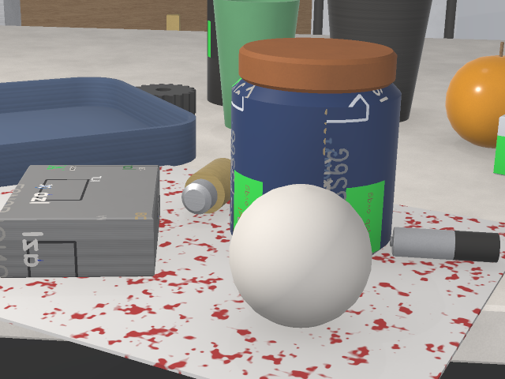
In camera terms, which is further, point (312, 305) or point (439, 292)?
point (439, 292)

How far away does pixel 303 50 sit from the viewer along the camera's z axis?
0.398 metres

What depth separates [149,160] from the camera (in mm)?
556

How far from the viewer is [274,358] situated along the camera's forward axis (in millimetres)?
319

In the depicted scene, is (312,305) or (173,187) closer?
(312,305)

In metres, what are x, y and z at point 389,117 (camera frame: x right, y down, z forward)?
(0.062, -0.033, 0.391)

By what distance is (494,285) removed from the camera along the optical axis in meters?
0.387

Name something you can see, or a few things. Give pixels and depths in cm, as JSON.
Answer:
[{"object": "jar", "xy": [317, 125], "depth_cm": 37.6}, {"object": "ball", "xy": [300, 256], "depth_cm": 31.3}]

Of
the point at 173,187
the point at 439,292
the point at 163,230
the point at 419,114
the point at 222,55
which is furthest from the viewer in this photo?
the point at 419,114

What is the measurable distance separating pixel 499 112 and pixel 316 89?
259 millimetres

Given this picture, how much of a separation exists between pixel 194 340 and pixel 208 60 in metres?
0.458

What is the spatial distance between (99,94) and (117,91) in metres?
0.022

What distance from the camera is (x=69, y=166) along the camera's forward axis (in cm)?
45.5

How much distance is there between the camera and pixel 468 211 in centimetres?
49.1

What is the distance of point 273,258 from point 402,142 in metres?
0.345

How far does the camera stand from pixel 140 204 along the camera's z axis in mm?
397

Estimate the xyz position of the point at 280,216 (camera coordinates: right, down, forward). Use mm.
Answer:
(10, 10, 320)

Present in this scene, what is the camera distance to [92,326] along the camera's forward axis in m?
0.341
